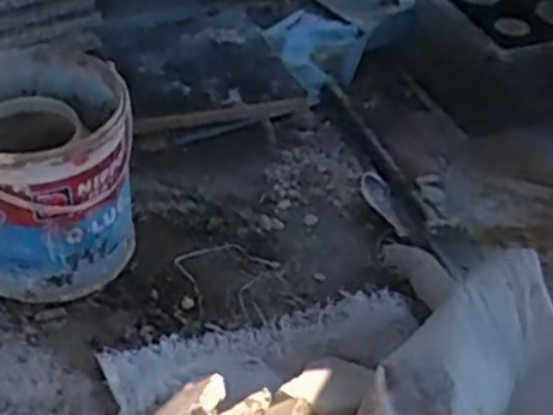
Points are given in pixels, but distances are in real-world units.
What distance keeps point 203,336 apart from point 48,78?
30.3cm

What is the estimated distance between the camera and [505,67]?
104.0cm

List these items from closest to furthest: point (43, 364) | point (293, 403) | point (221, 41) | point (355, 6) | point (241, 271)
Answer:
point (293, 403)
point (43, 364)
point (241, 271)
point (221, 41)
point (355, 6)

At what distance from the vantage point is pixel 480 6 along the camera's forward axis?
1.062m

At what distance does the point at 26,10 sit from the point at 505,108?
2.063ft

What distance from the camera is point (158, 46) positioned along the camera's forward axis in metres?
1.108

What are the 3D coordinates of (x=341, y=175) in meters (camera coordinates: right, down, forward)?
(0.077, -0.038, 1.009)

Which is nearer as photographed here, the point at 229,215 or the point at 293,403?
the point at 293,403

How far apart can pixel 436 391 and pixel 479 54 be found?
49.4 cm

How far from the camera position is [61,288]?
825 mm

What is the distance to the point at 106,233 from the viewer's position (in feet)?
2.666

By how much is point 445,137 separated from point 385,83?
0.116 m

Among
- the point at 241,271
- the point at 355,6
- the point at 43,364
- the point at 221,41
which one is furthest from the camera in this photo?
the point at 355,6

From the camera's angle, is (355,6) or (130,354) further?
(355,6)

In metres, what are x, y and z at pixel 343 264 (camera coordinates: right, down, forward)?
(0.072, 0.061, 0.907)

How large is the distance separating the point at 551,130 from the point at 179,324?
1.818 feet

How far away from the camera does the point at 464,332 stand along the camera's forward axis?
2.354 ft

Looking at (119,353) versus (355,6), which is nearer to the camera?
(119,353)

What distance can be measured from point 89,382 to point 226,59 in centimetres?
48.6

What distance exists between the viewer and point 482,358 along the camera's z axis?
71.6 centimetres

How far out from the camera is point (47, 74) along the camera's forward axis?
846 millimetres

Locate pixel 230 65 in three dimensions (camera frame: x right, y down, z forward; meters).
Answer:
(-0.058, -0.181, 1.080)

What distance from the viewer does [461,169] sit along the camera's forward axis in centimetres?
103.8
